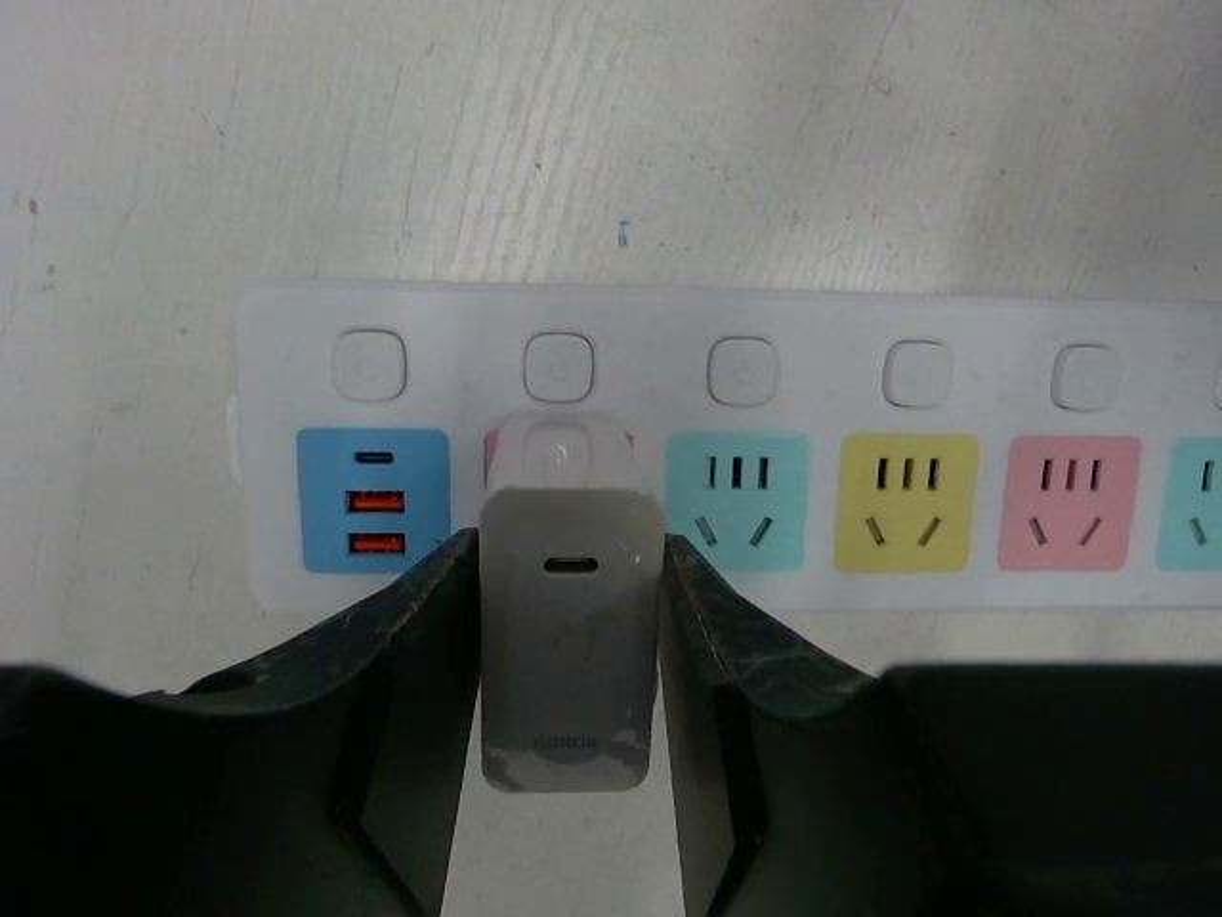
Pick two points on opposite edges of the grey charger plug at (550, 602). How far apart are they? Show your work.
True size ≈ 2.8 cm
Opposite edges: (482, 602), (655, 602)
Size in the image = 655 - 482 = 173 px
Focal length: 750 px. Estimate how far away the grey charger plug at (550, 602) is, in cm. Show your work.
Distance = focal length × true size / size in the image = 750 × 2.8 / 173 = 12.1 cm
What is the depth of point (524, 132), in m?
0.188
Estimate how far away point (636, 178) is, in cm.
19.2
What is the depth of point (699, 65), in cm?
18.8
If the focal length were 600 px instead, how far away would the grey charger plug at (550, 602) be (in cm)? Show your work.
Distance = focal length × true size / size in the image = 600 × 2.8 / 173 = 9.7 cm
